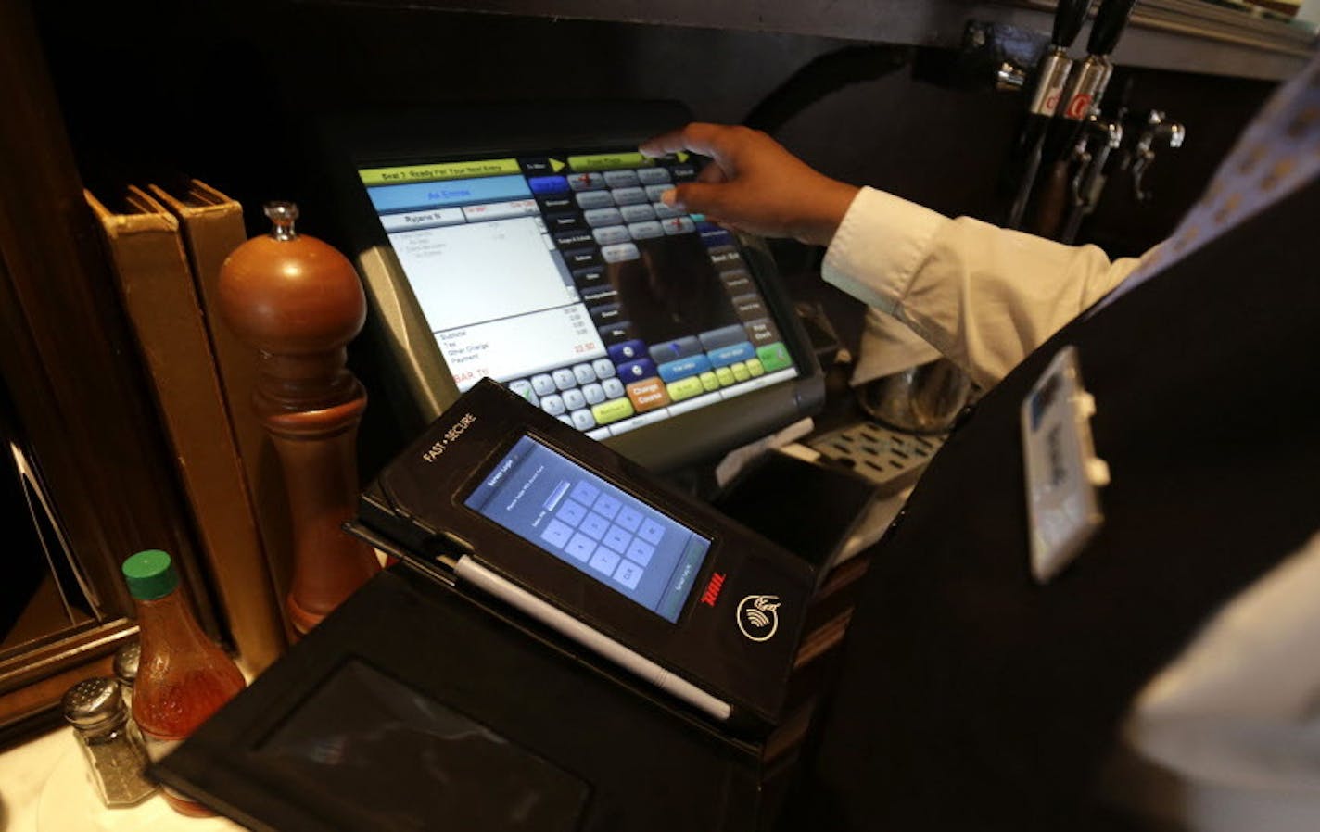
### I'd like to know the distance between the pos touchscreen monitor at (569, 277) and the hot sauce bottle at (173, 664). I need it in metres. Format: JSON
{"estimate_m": 0.352}

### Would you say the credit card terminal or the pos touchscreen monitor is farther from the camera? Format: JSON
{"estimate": "pos touchscreen monitor"}

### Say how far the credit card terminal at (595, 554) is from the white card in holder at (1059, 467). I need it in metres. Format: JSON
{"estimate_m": 0.217}

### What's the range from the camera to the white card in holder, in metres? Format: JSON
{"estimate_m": 0.377}

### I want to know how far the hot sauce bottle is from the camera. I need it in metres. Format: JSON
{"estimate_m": 0.477}

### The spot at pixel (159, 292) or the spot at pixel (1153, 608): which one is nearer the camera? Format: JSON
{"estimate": "spot at pixel (1153, 608)"}

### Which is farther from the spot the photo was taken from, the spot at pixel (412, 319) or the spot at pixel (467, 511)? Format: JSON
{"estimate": "spot at pixel (412, 319)"}

